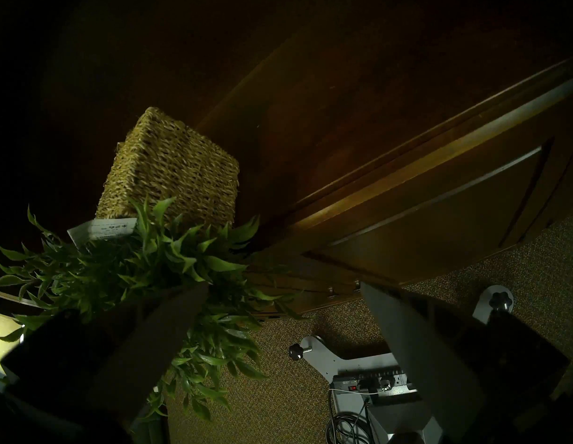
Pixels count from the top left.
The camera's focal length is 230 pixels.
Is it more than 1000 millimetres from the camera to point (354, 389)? no
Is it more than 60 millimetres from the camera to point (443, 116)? yes
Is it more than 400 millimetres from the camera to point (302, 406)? yes
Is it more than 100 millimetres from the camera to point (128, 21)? yes
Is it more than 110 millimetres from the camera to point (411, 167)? yes
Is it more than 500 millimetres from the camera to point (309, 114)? no
